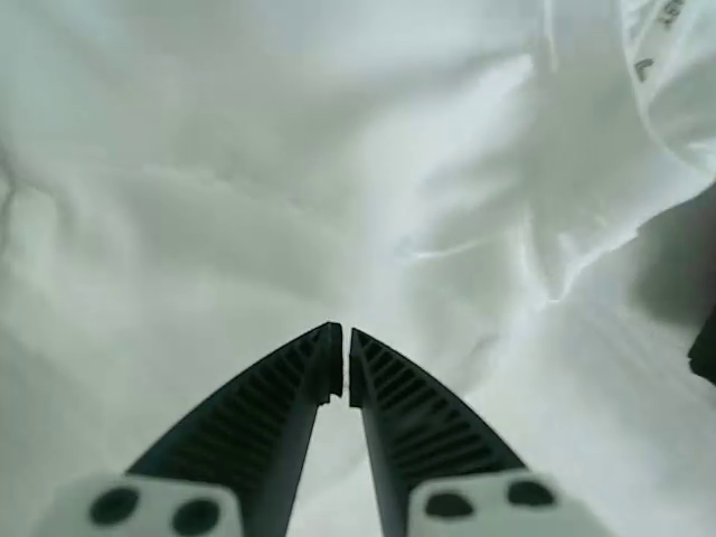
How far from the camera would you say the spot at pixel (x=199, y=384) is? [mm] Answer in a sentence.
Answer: The camera is 150 mm from the spot at pixel (x=199, y=384).
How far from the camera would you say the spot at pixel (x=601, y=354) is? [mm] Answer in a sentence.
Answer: The camera is 161 mm from the spot at pixel (x=601, y=354).
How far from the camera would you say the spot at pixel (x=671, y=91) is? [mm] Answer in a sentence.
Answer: The camera is 148 mm from the spot at pixel (x=671, y=91).
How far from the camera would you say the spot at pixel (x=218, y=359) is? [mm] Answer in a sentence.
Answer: The camera is 150 mm from the spot at pixel (x=218, y=359).
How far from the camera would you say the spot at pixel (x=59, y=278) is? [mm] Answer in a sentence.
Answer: The camera is 141 mm from the spot at pixel (x=59, y=278).
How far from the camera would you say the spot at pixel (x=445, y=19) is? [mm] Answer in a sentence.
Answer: The camera is 139 mm from the spot at pixel (x=445, y=19).
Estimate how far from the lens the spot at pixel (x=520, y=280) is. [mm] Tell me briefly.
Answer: Roughly 154 mm.
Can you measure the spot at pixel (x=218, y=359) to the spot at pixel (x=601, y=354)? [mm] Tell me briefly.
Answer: Somewhere around 119 mm.
